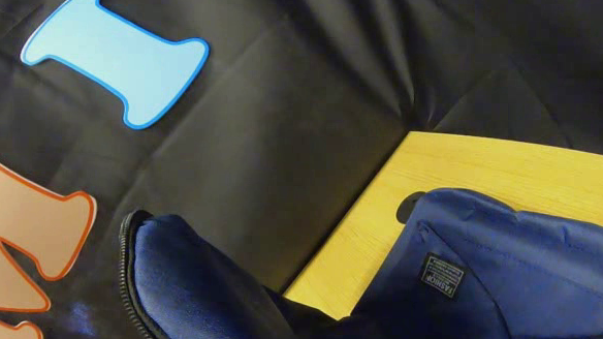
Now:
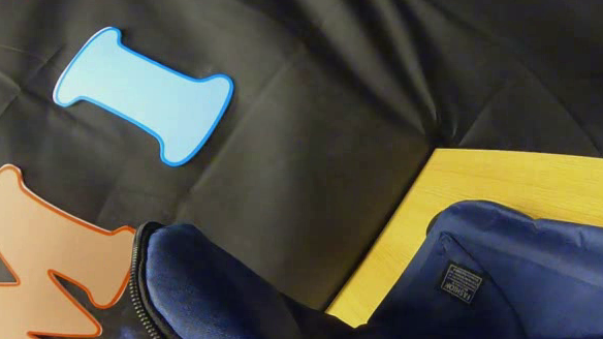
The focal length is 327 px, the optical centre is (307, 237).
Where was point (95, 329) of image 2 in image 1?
[43, 303]
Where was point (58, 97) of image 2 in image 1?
[25, 56]
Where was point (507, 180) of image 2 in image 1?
[485, 166]
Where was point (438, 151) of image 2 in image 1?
[412, 133]
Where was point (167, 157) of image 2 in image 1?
[130, 120]
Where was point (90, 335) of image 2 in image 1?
[38, 310]
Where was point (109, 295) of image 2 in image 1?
[59, 266]
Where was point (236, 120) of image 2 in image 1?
[207, 85]
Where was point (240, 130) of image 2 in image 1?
[209, 96]
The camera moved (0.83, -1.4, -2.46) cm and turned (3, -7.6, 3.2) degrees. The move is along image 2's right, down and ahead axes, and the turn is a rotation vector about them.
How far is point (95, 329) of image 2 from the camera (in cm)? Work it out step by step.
Same point in image 1: (43, 303)
Lens distortion: too large to triangulate
Depth ≈ 41.3 cm
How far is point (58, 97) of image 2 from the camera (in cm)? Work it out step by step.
Same point in image 1: (25, 56)
Lens distortion: too large to triangulate
Depth ≈ 33.1 cm
